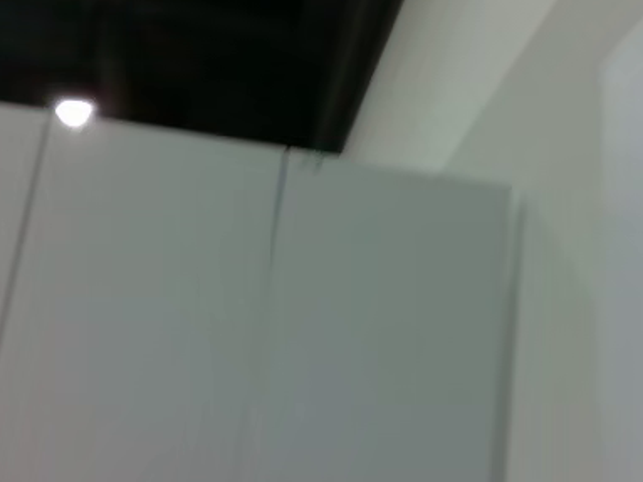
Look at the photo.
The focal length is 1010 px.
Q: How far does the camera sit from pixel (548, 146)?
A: Approximately 1.482 meters
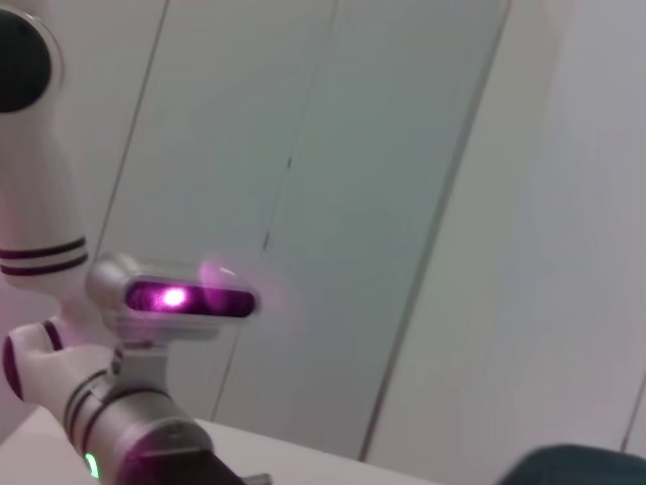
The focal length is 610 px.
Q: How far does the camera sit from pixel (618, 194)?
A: Approximately 0.756 meters
